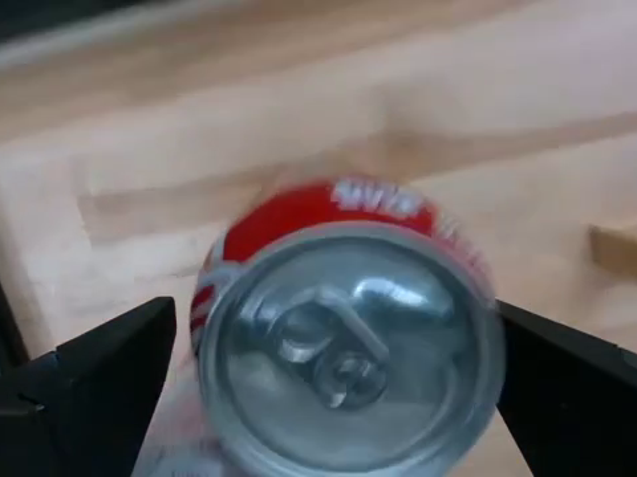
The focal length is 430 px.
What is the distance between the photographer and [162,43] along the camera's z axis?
165 millimetres

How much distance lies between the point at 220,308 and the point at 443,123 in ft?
0.444

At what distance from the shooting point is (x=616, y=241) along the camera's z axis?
0.183m

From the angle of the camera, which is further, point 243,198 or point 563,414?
point 243,198

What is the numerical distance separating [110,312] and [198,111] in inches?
3.87

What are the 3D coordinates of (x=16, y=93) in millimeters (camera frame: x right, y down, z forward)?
(-124, -60, 166)

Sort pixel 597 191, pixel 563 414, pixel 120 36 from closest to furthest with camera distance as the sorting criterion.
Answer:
pixel 563 414, pixel 120 36, pixel 597 191

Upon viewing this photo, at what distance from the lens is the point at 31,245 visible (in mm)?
180

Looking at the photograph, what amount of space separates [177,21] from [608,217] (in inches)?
7.63

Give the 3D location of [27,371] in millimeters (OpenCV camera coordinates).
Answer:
(-46, 21, 64)

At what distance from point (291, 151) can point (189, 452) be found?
15.5cm

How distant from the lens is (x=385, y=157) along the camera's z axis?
17.9 cm

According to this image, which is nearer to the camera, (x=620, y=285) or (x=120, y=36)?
(x=120, y=36)

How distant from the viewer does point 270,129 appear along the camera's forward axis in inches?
6.85

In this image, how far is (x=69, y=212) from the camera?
17.8 cm

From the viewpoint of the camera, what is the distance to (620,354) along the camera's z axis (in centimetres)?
7.6

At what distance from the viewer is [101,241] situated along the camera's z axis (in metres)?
0.181
